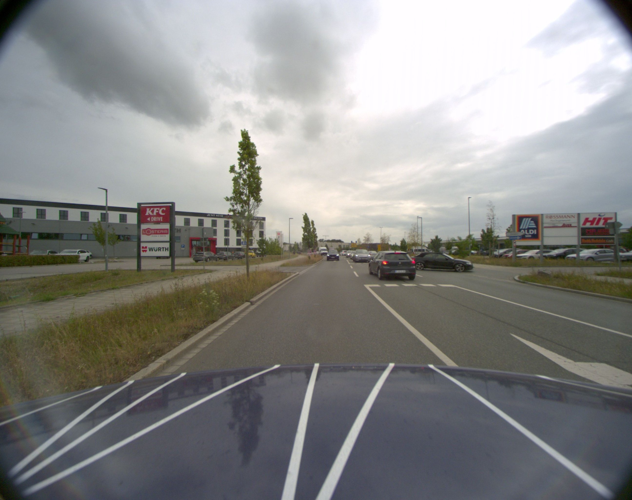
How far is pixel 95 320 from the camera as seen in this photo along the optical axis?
189 inches

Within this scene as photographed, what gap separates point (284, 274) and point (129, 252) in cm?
4431

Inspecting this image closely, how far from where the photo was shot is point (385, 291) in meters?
8.71

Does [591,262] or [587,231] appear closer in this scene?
[591,262]

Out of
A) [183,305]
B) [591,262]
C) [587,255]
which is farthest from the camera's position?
[587,255]

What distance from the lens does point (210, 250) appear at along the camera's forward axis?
53202 mm

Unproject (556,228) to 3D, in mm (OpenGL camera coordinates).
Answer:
(21058, 2131, -19517)

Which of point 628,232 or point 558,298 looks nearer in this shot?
point 558,298

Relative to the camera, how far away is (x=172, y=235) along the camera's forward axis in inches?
541

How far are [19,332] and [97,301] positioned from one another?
2.66 m

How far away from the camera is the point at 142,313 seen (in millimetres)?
5453

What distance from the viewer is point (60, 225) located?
3885 centimetres

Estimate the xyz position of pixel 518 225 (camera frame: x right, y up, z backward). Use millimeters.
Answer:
(18069, 2401, -19877)

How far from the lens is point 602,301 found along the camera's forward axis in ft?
23.6

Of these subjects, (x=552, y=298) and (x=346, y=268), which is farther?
(x=346, y=268)

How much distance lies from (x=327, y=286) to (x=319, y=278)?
10.7 feet

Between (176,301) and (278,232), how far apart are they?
52.0 metres

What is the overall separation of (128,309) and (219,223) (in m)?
78.4

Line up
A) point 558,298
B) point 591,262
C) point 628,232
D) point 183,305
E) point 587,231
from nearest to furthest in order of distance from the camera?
point 183,305 → point 558,298 → point 591,262 → point 587,231 → point 628,232

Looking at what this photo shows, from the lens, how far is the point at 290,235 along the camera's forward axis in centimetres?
3954

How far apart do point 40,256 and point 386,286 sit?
32704 millimetres

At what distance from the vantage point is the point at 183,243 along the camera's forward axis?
1888 inches

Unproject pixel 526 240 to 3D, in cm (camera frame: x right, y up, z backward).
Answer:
(1872, 103, -1982)
